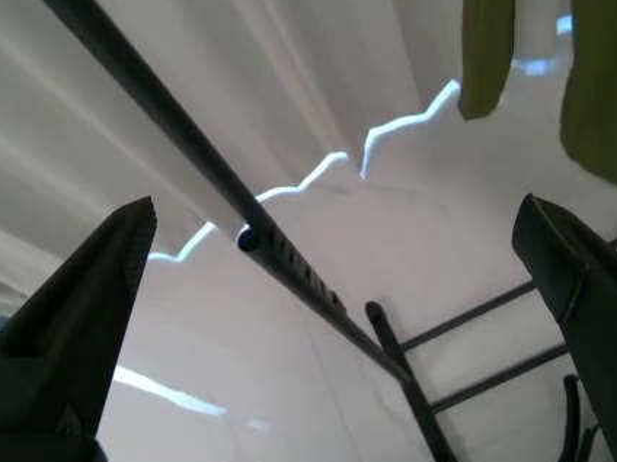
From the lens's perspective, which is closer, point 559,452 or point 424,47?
point 559,452

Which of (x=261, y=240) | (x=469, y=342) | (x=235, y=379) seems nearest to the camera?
(x=261, y=240)

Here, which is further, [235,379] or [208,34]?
[235,379]

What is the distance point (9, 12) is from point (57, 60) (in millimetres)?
108

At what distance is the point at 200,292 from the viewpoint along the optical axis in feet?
4.38

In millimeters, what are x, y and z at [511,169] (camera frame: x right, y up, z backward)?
(498, 152, -1171)

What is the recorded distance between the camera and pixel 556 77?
4.047 ft

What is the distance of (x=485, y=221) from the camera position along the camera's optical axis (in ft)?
3.73

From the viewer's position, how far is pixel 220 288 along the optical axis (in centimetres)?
131.5

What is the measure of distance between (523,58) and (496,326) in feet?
2.38

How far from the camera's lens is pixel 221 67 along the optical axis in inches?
39.67

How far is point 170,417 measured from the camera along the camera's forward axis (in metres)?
1.19

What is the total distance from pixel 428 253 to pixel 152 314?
0.79 m

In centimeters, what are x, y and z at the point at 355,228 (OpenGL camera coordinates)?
(12.3, 0.6, -125.4)

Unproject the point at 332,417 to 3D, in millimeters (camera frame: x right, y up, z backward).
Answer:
(52, -416, -1055)

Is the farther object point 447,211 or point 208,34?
point 447,211

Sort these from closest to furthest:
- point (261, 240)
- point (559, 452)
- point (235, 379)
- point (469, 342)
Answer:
point (261, 240), point (559, 452), point (469, 342), point (235, 379)

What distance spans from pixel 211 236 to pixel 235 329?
306 millimetres

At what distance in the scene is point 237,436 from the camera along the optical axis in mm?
1107

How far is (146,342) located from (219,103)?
699 millimetres

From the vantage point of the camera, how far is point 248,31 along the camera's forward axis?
38.00 inches

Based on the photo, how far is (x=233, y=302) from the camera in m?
1.28

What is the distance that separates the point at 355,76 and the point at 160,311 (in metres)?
0.84
